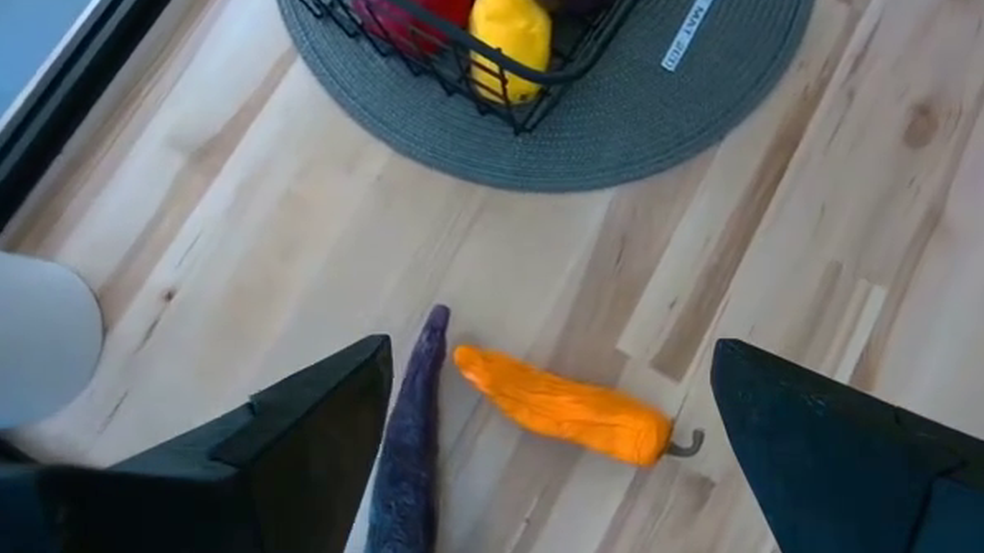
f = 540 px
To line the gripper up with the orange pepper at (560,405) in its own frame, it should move 1 cm right and 11 cm down.
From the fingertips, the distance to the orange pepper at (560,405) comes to 19 cm.
